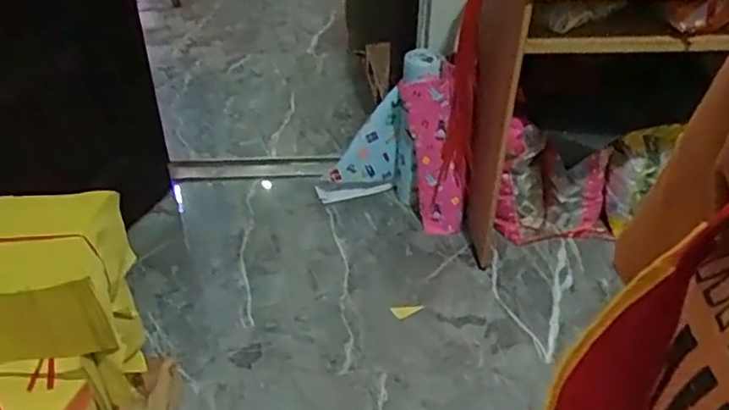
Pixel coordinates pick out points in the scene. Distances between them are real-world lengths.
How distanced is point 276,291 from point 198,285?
21.5 centimetres

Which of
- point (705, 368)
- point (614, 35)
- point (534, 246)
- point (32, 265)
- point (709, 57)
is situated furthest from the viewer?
point (534, 246)

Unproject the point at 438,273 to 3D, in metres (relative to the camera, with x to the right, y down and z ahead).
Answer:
(0.213, 0.196, 1.886)

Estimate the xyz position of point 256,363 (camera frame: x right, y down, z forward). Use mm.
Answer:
(-262, 386, 1597)

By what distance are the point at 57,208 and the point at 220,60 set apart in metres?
1.908

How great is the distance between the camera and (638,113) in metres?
1.705

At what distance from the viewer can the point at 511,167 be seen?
6.092ft

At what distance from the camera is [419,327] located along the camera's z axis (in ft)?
5.681

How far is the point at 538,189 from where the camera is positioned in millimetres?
1982

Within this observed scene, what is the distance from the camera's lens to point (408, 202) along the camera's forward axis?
7.040 feet

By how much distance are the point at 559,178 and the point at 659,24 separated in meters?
0.537

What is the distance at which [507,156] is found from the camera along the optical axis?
1821 millimetres

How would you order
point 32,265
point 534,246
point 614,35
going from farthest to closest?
1. point 534,246
2. point 614,35
3. point 32,265

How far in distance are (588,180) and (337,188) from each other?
2.551ft

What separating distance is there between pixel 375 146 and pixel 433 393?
0.818 m

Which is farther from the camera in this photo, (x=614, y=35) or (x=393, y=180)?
(x=393, y=180)

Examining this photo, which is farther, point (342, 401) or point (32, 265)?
point (342, 401)

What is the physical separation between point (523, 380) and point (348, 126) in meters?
1.254

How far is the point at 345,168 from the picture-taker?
208.9 centimetres

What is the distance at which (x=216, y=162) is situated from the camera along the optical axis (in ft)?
7.493

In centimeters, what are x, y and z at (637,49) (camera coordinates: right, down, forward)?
(63.8, -36.3, 153.5)

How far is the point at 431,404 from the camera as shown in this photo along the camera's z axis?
1.544 metres

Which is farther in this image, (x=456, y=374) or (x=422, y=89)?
(x=422, y=89)
